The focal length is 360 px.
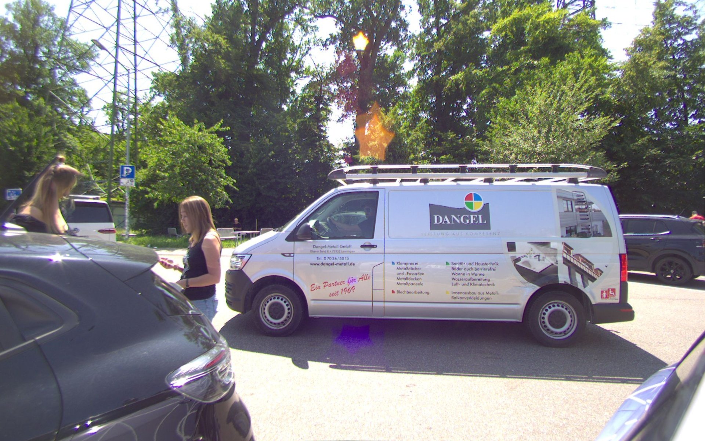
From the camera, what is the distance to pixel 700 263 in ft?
26.4

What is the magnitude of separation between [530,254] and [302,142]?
23476 mm

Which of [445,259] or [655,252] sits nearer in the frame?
[445,259]

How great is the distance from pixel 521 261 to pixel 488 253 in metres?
0.40

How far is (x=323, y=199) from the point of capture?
461 cm

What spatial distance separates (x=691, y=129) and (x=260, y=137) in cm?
2601

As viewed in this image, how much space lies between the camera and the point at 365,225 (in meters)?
4.79

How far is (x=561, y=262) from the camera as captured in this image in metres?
4.28

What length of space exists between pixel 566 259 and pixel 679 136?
886 inches

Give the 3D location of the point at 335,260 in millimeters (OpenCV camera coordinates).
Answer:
(-156, 523, 4492)

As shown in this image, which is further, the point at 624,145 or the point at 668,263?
the point at 624,145

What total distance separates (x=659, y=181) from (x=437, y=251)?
24.5m

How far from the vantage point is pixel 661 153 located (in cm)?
1865

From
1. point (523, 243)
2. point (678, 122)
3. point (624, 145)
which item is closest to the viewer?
point (523, 243)

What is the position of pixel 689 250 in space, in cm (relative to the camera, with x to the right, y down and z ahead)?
(768, 75, 821)

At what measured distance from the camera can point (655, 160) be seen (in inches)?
771

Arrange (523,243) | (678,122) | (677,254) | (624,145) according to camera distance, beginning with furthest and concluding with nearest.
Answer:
(678,122)
(624,145)
(677,254)
(523,243)

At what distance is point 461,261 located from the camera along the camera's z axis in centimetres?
433

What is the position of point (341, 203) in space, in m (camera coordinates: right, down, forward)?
(-0.11, -0.21, 6.10)

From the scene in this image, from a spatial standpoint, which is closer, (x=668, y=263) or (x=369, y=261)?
(x=369, y=261)

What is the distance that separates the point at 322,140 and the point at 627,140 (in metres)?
18.6

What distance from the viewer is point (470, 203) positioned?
14.7ft

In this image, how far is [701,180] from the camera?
20.5m
